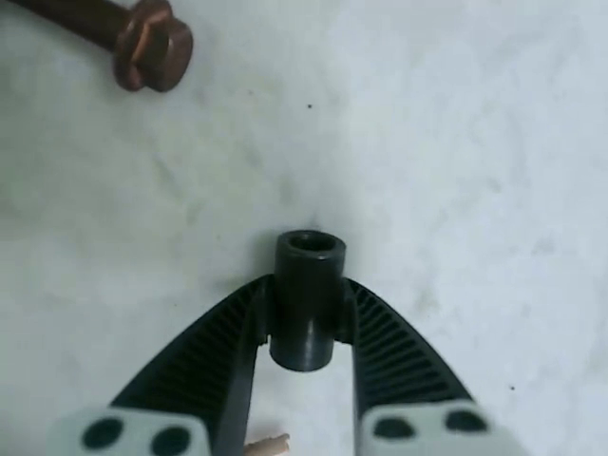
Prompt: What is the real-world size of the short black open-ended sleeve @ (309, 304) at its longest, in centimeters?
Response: Around 3.8 cm.

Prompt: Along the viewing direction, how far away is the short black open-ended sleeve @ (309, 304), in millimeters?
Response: Around 110 mm.

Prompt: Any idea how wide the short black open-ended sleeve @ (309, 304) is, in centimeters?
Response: Around 1.8 cm.

